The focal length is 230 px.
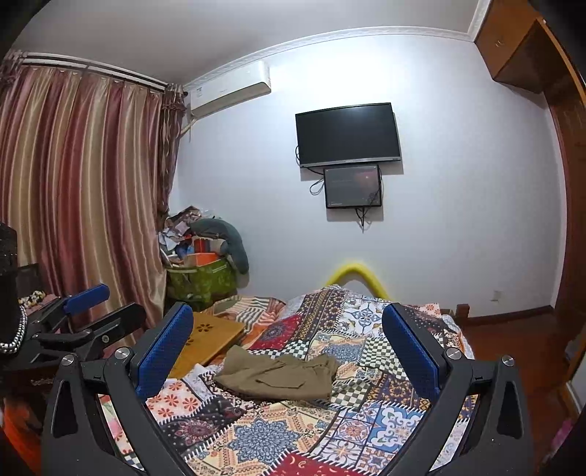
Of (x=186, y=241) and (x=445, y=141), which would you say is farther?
(x=186, y=241)

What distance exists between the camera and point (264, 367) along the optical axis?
0.544 metres

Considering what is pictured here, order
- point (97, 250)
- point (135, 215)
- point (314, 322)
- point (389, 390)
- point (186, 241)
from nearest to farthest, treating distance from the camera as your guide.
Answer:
point (389, 390) < point (314, 322) < point (97, 250) < point (135, 215) < point (186, 241)

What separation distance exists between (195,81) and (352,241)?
7.452 ft

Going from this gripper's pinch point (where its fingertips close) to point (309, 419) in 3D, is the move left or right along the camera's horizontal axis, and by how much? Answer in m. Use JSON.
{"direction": "right", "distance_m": 0.046}

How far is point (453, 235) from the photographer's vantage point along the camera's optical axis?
4.289 feet

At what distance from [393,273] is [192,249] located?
157.1cm

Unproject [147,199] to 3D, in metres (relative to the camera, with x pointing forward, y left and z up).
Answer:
(1.680, 1.216, 0.384)

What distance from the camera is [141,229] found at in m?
1.594

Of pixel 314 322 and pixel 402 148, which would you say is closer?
pixel 314 322

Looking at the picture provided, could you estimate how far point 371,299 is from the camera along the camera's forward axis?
0.877 m

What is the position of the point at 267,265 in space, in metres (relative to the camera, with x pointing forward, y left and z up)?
(1.882, 0.159, -0.188)

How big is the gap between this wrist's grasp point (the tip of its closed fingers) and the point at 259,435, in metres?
0.380

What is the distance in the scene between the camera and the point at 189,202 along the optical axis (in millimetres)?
2112

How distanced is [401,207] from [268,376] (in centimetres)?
139.0

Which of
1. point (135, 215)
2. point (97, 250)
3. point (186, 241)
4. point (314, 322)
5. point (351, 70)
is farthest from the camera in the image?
point (186, 241)

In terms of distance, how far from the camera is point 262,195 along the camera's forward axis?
1.804 m

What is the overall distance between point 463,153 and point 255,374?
1.804 meters

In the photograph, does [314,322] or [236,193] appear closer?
[314,322]

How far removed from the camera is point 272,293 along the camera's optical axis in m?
1.906

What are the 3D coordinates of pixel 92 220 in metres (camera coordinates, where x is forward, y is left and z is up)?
(1.183, 1.398, 0.159)

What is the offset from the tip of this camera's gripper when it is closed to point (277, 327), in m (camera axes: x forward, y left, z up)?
(0.709, 0.038, -0.293)

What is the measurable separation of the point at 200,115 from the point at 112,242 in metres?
1.477

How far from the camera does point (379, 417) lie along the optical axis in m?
0.344

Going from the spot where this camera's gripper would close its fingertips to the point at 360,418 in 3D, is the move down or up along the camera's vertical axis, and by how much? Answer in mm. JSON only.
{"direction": "down", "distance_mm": 329}

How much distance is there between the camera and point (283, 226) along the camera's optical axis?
178.0 centimetres

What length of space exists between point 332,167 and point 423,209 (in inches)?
28.14
